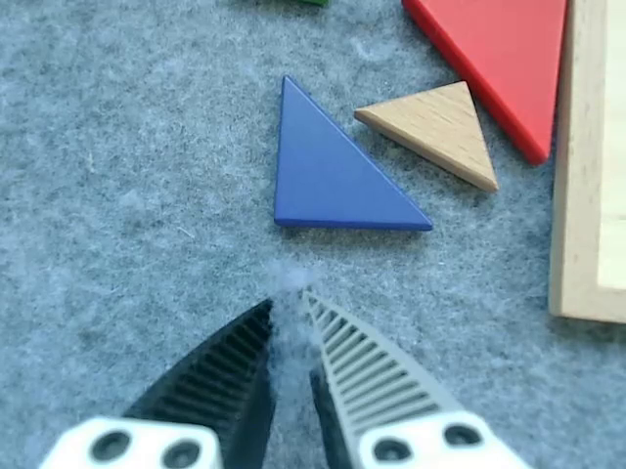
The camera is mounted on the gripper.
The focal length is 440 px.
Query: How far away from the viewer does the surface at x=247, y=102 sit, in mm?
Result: 138
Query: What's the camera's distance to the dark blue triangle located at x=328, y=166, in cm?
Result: 12.6
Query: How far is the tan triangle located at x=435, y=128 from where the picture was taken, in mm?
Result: 127
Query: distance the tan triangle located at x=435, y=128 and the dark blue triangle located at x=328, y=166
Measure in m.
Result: 0.033
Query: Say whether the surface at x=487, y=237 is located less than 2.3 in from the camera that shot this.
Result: no
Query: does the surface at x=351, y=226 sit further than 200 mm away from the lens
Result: no
